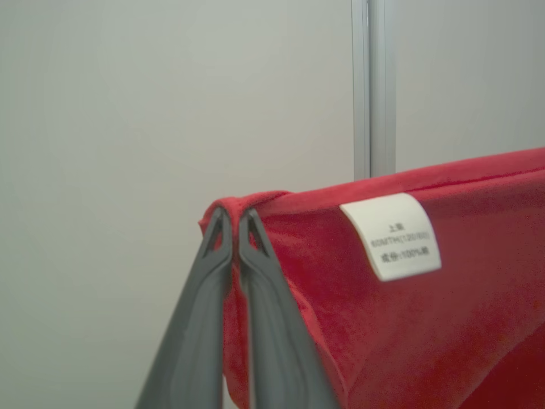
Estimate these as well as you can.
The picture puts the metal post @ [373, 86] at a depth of 479 mm.
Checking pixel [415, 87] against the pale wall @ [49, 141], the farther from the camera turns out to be pixel [415, 87].
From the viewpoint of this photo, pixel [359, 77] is 468 mm away.
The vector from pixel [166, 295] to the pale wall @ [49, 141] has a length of 284 mm.
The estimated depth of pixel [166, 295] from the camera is 410 mm.
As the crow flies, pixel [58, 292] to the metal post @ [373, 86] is 596 mm.
